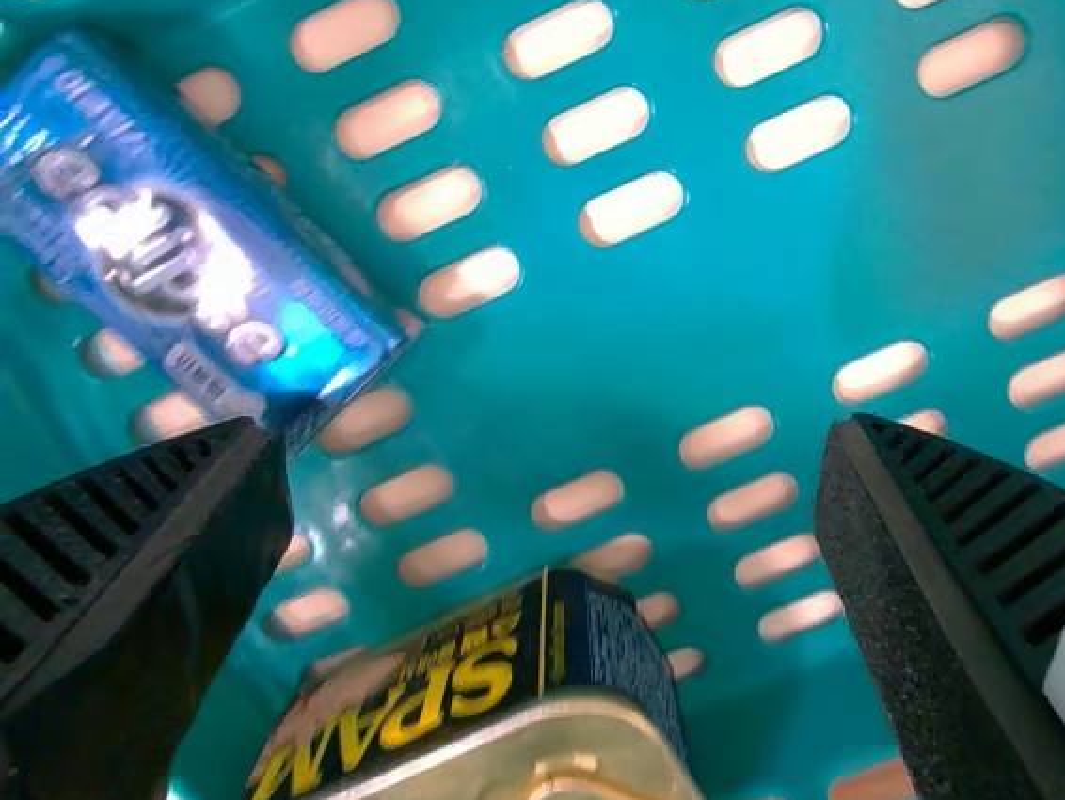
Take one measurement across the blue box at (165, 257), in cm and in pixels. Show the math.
True span ≈ 3.9 cm
Endpoints: (108, 325), (244, 166)
Span in pixels = √((244 − 108)² + (325 − 166)²) = 209 px
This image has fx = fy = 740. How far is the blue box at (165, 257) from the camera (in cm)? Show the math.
Distance from the camera = focal length × true span ÷ span in pixels = 740 × 3.9 ÷ 209 = 13.8 cm
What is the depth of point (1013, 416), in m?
0.167
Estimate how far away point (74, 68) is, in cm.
12.3
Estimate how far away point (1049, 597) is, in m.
0.075
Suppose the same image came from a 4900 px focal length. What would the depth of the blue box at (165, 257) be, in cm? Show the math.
Distance from the camera = focal length × true span ÷ span in pixels = 4900 × 3.9 ÷ 209 = 91.4 cm
